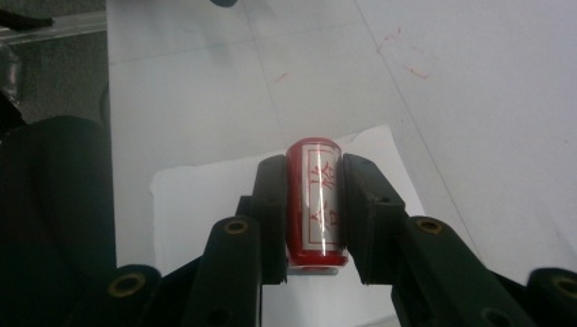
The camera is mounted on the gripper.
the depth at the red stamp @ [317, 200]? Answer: approx. 8.9 cm
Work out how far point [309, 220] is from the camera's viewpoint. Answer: approx. 8.7 cm
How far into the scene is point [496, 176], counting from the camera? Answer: approx. 19.0 cm
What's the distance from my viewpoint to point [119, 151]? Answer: approx. 18.4 cm
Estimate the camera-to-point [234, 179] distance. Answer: approx. 17.9 cm
